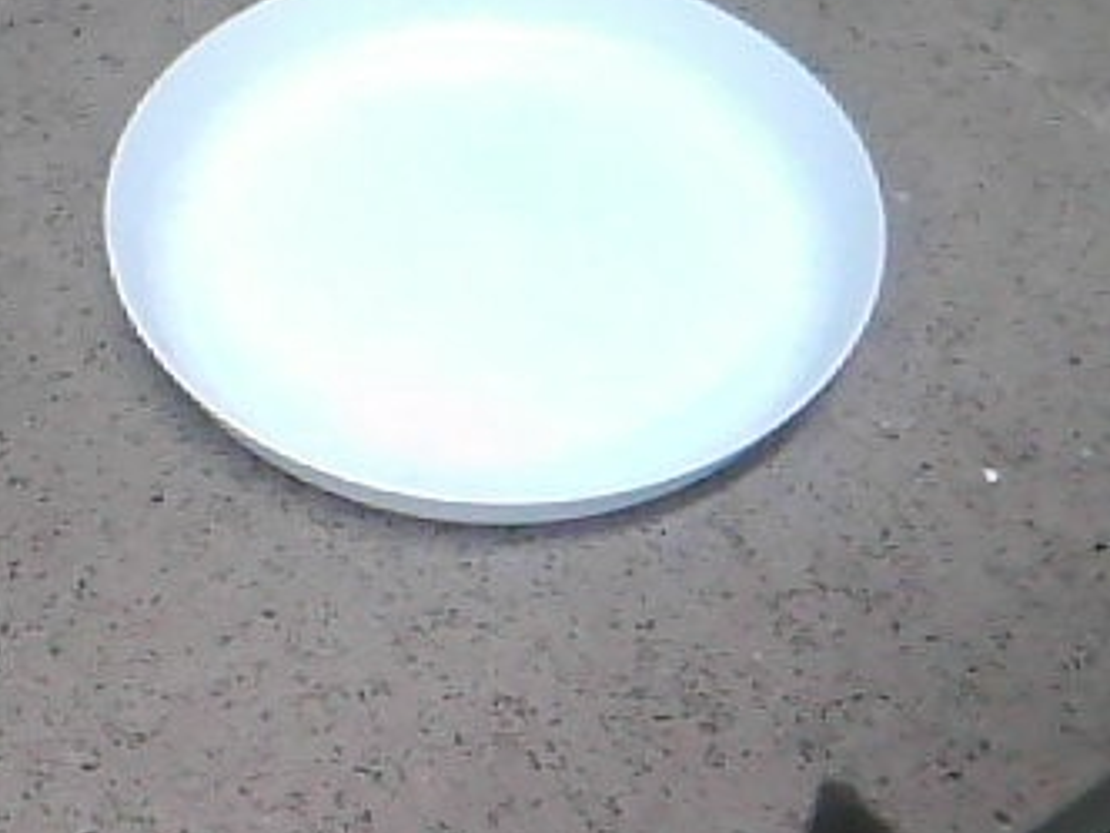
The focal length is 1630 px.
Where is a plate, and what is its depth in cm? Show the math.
Position in the image: (493, 239)
Edges: (108, 237), (884, 237)
Size in the image = 884 - 108 = 776 px
Physical size ≈ 18.1 cm
Distance from the camera = focal length × physical size / size in the image = 1630 × 18.1 / 776 = 38.0 cm
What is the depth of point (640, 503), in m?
0.36
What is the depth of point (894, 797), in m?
0.32
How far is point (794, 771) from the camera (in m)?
0.33
